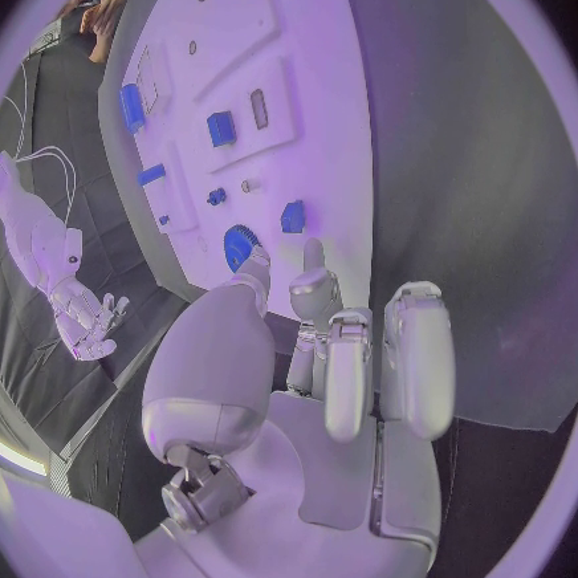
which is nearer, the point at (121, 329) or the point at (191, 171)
point at (191, 171)
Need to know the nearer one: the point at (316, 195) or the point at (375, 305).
point at (316, 195)
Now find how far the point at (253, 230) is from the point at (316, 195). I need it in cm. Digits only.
8.2
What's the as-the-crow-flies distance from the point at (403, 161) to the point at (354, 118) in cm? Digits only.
3.9
